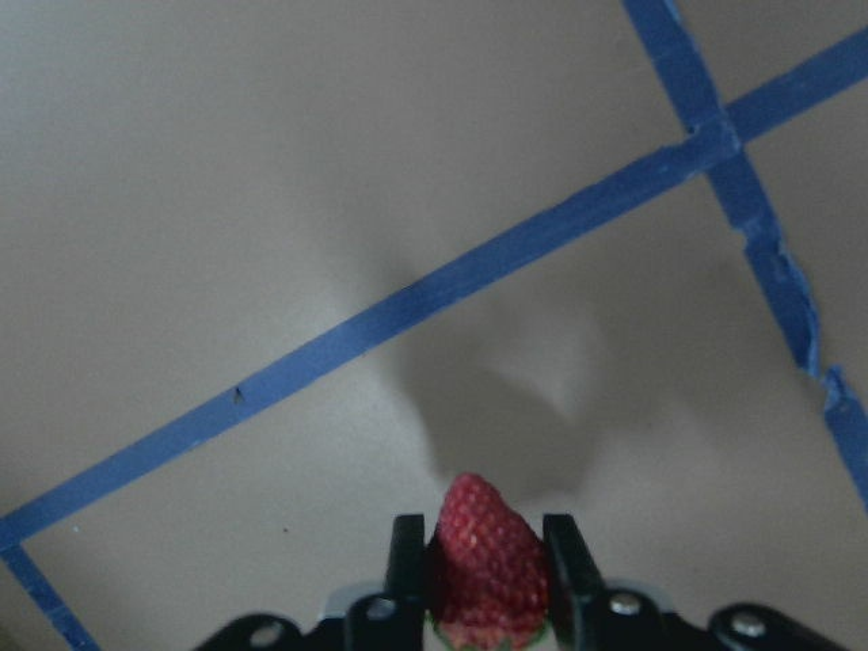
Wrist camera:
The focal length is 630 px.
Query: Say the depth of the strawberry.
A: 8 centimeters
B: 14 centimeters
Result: B: 14 centimeters
